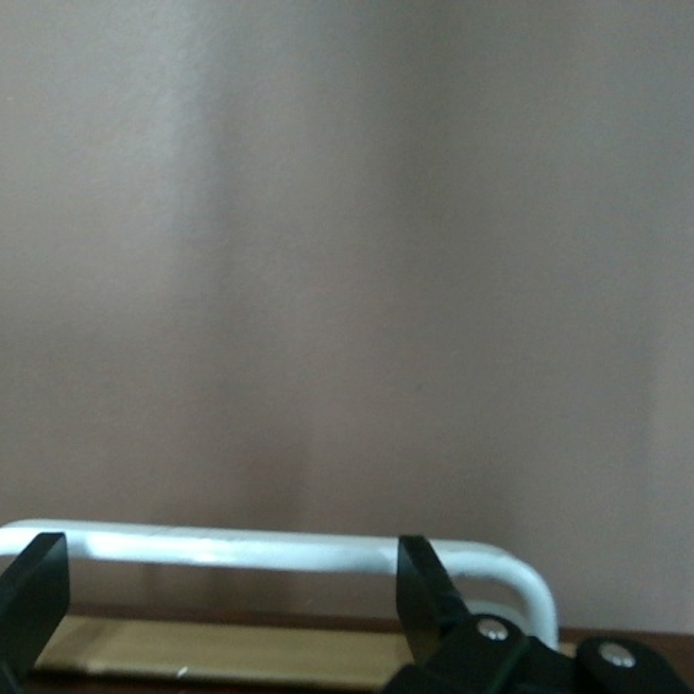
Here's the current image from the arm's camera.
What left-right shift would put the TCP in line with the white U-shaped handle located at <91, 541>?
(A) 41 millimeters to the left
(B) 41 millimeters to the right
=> A
